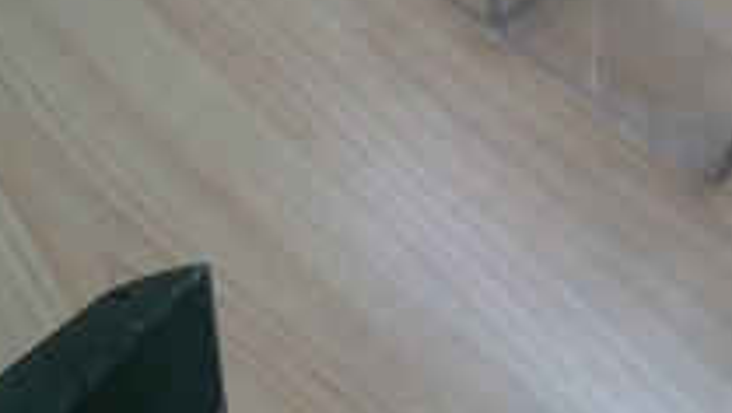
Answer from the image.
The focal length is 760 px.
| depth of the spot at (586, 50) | 0.213 m |
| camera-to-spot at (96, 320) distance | 0.081 m |
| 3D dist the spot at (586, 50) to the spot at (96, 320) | 0.170 m |
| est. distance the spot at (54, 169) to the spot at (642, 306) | 0.161 m |
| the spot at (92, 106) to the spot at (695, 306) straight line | 0.175 m |
